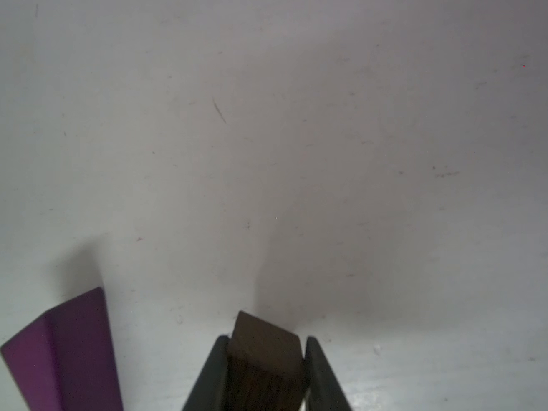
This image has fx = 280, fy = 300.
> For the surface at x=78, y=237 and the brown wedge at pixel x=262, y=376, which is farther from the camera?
the surface at x=78, y=237
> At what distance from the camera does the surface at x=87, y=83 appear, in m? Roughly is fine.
Close to 0.13 meters.
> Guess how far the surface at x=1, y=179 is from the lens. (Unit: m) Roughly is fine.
Looks like 0.13 meters.
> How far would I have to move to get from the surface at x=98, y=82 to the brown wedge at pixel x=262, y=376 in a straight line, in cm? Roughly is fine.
~14 centimeters
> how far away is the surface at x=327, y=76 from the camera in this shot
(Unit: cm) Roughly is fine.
Roughly 12 centimeters from the viewpoint.
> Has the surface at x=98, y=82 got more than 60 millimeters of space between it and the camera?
Yes.
